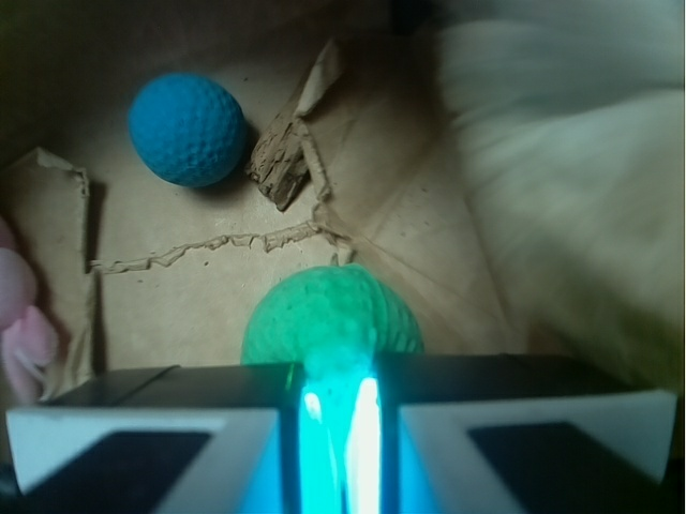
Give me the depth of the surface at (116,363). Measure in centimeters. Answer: Approximately 14.4 centimeters.
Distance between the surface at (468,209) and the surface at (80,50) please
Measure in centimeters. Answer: Roughly 17.2 centimeters.
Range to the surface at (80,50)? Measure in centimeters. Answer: 13.6 centimeters, roughly.
